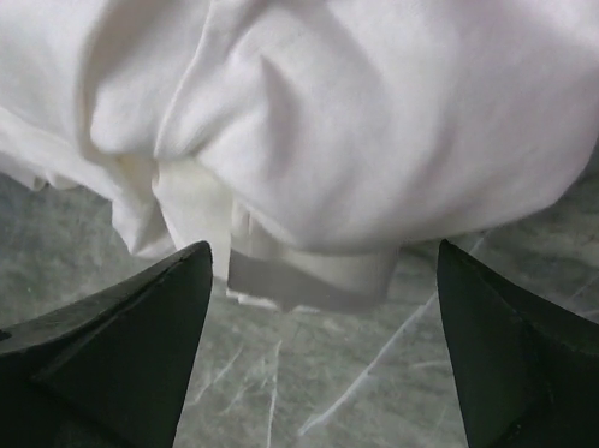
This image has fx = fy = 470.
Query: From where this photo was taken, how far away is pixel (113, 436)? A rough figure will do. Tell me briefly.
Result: About 9 centimetres from the camera.
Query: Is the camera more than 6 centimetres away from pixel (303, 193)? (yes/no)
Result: Yes.
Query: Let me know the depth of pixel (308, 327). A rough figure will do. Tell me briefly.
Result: Close to 22 centimetres.
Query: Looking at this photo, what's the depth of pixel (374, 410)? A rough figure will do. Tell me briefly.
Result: Close to 21 centimetres.
